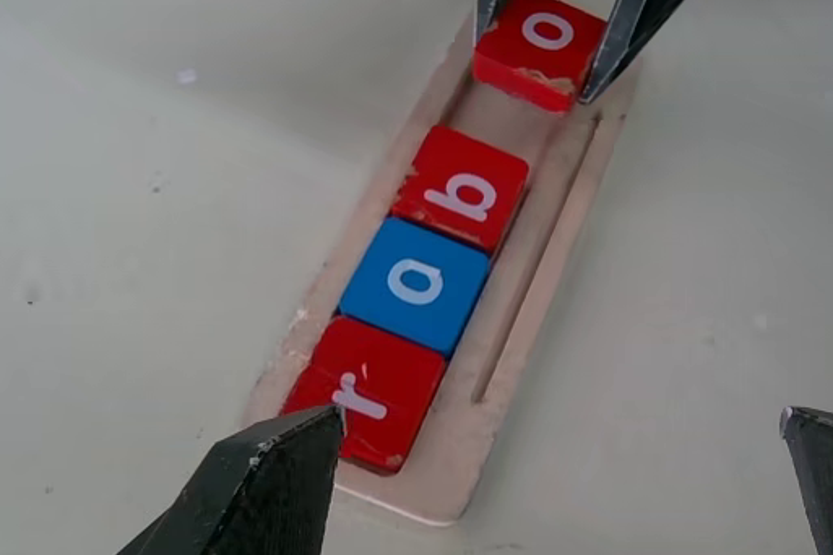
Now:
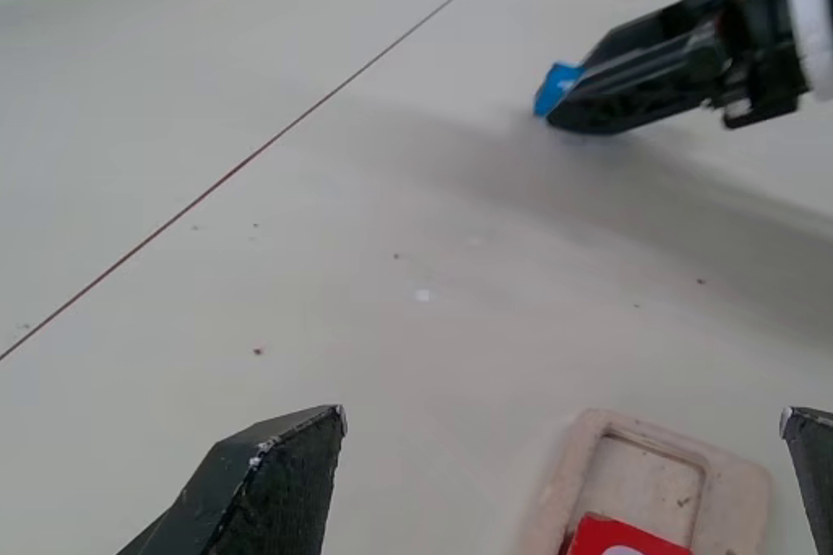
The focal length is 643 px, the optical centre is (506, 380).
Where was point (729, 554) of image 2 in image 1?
[601, 116]
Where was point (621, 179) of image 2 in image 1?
out of view
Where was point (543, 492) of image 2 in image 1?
[444, 62]
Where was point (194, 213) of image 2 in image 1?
out of view
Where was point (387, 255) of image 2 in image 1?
out of view
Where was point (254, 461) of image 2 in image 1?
on the gripper
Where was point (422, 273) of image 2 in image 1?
out of view
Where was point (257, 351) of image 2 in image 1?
out of view
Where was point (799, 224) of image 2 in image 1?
out of view
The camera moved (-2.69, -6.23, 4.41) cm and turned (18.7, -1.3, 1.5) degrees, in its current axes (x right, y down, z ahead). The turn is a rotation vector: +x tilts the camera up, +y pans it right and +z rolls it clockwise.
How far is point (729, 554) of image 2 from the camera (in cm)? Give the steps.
Same point in image 1: (601, 116)
Lens distortion: small
Corrected for the turn = (601, 116) rotated by (-18.7, 1.3, -1.5) degrees = (605, 336)
Shift in y = 336 - 554 = -218 px
Pixels from centre = 336 - 380 = -44 px
Depth = (focal length * move down - pixels from centre * move ahead) / shift = (643 * (-6.23) - (-44) * 4.41) / (-218) = (-4005.89 - (-194.04)) / (-218) = -3811.85 / (-218) = 17.5 cm
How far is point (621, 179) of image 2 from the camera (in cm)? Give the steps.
Same point in image 1: out of view, so can't triangulate
Estimated depth ~ 27.2 cm
